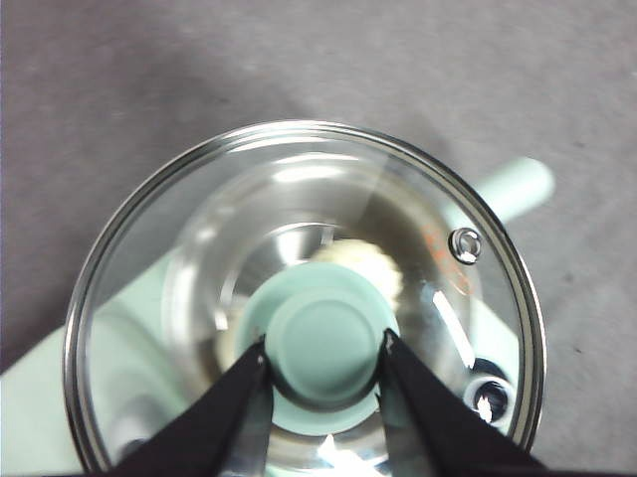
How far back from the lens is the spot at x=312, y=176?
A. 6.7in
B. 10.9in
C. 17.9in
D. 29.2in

A

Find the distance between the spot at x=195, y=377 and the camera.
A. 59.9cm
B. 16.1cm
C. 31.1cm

B

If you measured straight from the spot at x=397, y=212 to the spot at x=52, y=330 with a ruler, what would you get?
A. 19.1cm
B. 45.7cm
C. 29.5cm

C

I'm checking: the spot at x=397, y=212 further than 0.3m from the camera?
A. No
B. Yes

A

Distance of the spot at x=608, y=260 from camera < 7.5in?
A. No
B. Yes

A

